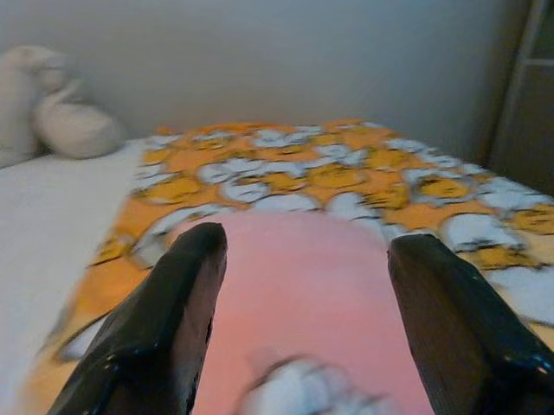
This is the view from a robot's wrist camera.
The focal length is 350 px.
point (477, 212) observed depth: 0.621 metres
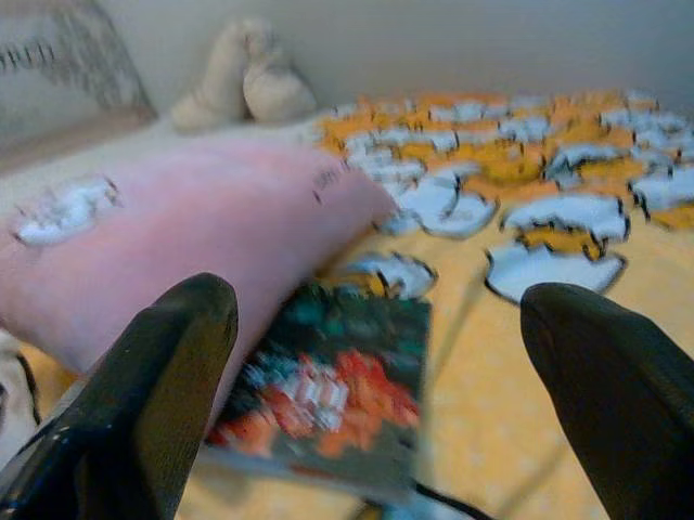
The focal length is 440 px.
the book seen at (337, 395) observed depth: 0.308 metres
